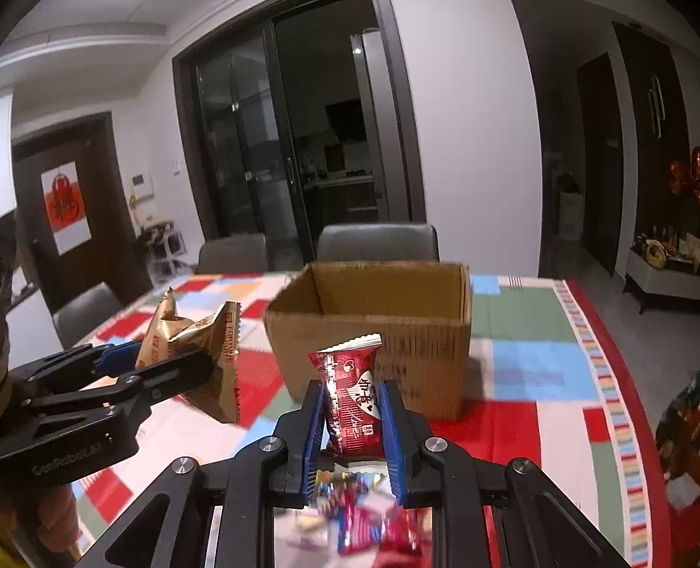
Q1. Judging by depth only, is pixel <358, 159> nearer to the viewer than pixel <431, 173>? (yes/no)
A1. no

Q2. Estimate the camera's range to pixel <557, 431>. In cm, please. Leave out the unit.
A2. 26

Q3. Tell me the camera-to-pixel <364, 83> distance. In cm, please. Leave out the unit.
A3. 142

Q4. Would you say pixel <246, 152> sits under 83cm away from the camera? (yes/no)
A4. no

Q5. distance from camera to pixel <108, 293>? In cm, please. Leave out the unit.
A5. 103

